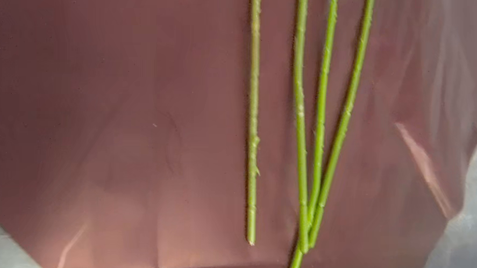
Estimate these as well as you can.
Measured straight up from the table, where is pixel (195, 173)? 0.0 cm
